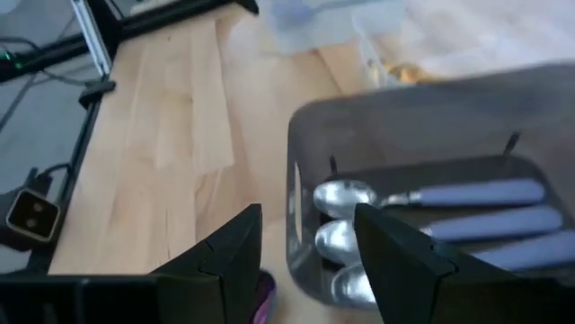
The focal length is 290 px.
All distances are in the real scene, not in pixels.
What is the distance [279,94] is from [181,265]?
321 millimetres

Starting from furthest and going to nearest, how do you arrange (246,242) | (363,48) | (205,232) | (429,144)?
(363,48), (205,232), (429,144), (246,242)

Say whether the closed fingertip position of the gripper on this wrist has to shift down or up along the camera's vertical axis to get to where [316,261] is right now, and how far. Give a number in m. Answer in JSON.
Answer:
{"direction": "down", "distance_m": 0.053}

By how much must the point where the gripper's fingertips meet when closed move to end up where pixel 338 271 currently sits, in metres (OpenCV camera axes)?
(0.027, 0.057, 0.095)

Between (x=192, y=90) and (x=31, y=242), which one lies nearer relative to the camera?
(x=31, y=242)

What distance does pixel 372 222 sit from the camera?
0.295ft

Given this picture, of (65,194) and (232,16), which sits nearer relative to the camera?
(65,194)

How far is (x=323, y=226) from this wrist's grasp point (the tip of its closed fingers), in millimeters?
111

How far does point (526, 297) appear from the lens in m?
0.041

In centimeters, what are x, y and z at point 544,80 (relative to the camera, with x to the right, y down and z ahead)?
(17.6, -5.6, 19.6)

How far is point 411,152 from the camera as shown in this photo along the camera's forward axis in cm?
24.5

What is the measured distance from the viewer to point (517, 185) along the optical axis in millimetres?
217

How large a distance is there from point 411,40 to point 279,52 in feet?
0.587

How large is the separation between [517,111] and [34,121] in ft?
2.054

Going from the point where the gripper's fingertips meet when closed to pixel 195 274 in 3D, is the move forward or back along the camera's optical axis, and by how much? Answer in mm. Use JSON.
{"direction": "back", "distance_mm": 52}

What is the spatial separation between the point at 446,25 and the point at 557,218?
0.284 metres

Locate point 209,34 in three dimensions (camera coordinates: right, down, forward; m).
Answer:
(-0.134, -0.228, 0.516)

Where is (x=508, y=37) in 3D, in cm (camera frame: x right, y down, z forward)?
(26.2, -14.8, 33.9)

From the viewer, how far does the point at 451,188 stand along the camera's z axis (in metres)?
0.225

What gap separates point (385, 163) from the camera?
25.5cm

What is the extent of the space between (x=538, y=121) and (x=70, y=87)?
64.9 centimetres

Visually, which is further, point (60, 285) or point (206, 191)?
point (206, 191)

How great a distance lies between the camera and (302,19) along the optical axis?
0.400 meters

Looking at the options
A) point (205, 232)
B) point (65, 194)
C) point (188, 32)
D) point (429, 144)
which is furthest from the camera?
point (188, 32)

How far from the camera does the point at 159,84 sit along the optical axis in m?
0.447

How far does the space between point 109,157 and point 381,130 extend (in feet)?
1.068

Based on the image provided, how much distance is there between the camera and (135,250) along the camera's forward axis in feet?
0.872
